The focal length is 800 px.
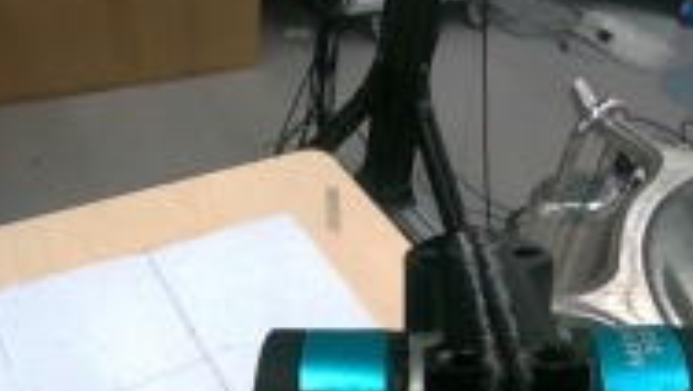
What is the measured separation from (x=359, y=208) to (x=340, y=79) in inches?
57.41

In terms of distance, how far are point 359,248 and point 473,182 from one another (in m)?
1.205

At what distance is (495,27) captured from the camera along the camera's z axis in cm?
253.1

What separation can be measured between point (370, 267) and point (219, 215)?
5.84 inches

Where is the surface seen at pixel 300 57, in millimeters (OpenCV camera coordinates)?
(-122, -375, 2259)

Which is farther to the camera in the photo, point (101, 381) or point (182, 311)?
point (182, 311)

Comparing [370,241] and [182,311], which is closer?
[182,311]

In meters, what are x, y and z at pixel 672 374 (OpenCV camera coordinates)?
(0.035, 0.019, 0.084)

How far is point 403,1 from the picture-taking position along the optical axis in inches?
56.56

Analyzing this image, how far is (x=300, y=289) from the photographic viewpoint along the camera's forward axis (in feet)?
2.145

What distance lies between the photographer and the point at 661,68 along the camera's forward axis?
2.424 meters

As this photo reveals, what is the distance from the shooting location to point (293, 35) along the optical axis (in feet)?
7.724

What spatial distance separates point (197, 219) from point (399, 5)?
82.4cm

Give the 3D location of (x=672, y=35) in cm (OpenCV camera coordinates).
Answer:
(106.7, -52.0, 261.1)

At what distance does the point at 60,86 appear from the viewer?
6.504 feet

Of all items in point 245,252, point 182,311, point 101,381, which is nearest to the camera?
point 101,381

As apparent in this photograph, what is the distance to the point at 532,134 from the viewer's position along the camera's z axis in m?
2.075

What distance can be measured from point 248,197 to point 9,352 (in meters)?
0.265

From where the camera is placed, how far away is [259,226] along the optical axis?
2.332 ft

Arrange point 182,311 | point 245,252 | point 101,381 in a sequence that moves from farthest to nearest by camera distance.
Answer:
1. point 245,252
2. point 182,311
3. point 101,381

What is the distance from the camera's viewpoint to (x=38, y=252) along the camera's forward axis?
2.241 ft

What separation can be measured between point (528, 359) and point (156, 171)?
1.770 meters
